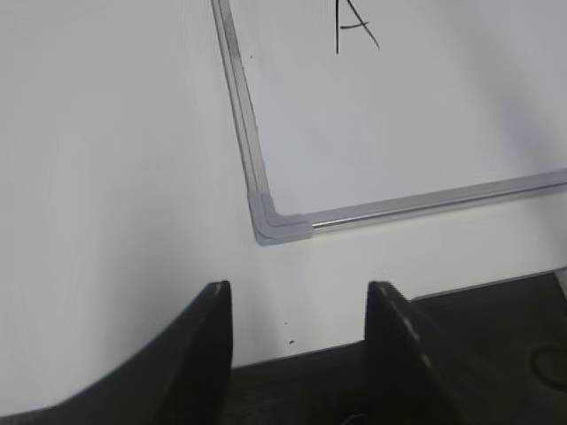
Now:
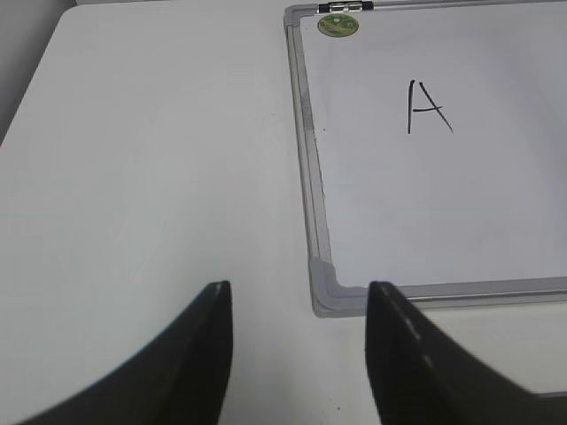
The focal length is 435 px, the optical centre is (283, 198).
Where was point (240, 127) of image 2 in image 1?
[162, 59]
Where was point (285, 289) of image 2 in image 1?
[228, 224]
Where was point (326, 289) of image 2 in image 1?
[267, 220]
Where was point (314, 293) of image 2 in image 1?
[256, 226]
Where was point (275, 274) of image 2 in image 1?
[216, 211]
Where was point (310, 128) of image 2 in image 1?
[237, 56]
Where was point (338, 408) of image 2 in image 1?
[286, 325]
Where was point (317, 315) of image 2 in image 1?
[260, 245]
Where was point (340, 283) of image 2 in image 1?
[279, 213]
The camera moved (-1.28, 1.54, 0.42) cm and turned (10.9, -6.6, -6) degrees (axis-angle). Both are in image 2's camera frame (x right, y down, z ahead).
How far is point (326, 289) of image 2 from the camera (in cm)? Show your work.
In image 1: (267, 220)
Lens distortion: small
Corrected for the turn = (267, 220) rotated by (-10.9, 6.6, 6) degrees = (311, 306)
Disparity in y = 306 - 289 = 17 px
Pixels from centre = 306 - 198 = 108 px
Depth = (focal length * move down - pixels from centre * move ahead) / disparity = (435 * 1.54 - 108 * 0.42) / 17 = (669.9 - 45.36) / 17 = 624.54 / 17 = 36.7 cm
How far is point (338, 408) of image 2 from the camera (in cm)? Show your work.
In image 1: (286, 325)
Lens distortion: small
Corrected for the turn = (286, 325) rotated by (-10.9, 6.6, 6) degrees = (320, 425)
Disparity in x = 320 - 338 = -18 px
Pixels from centre = 320 - 283 = 37 px
Depth = (focal length * move right - pixels from centre * move ahead) / disparity = (435 * (-1.28) - 37 * 0.42) / (-18) = (-556.8 - 15.54) / (-18) = -572.34 / (-18) = 31.8 cm
